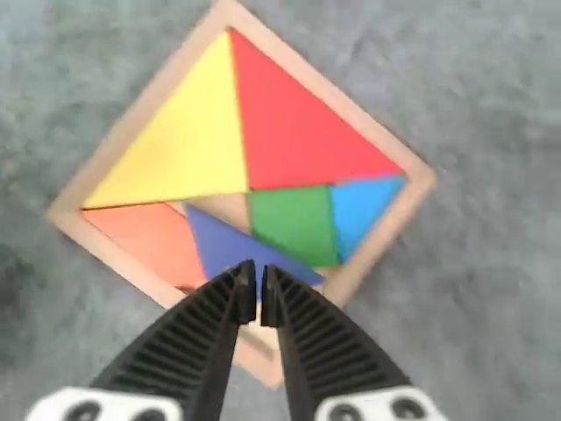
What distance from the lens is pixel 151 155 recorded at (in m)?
0.168

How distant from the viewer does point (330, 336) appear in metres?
0.096

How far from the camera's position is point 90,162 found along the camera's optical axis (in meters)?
0.166

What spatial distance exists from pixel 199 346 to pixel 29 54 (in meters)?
0.157

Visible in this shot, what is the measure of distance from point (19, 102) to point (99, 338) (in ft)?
0.355

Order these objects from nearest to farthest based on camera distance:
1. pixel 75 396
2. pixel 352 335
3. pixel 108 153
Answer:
pixel 75 396 → pixel 352 335 → pixel 108 153

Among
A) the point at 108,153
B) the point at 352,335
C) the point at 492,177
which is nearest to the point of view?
the point at 352,335

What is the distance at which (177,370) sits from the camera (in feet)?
0.273

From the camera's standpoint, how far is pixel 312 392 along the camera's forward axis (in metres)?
0.081

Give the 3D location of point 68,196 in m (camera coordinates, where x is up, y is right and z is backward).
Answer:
(0.006, -0.091, -0.165)

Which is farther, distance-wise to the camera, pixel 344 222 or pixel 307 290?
pixel 344 222

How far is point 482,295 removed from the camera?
0.191 m

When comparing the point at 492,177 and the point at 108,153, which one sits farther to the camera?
the point at 492,177

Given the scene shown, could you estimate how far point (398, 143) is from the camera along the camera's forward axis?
0.178 m

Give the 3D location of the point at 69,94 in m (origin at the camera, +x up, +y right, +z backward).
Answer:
(0.051, -0.096, -0.173)

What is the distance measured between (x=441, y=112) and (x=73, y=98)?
0.167 meters

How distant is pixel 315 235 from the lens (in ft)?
0.568

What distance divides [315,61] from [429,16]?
0.193ft

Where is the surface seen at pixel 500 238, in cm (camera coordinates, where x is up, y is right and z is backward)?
(-1.3, 10.2, -19.1)

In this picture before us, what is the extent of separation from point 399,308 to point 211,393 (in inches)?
4.79

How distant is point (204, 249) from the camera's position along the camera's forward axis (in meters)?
0.168

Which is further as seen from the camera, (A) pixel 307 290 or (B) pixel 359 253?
(B) pixel 359 253

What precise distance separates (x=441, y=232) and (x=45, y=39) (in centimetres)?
19.9
